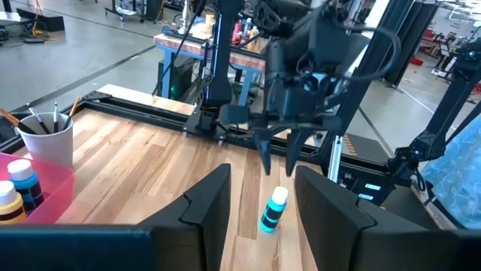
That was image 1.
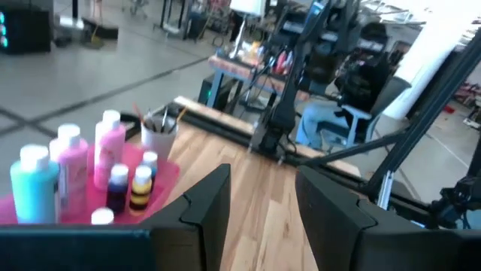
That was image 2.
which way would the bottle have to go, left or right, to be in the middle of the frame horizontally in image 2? Right
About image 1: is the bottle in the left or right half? Left
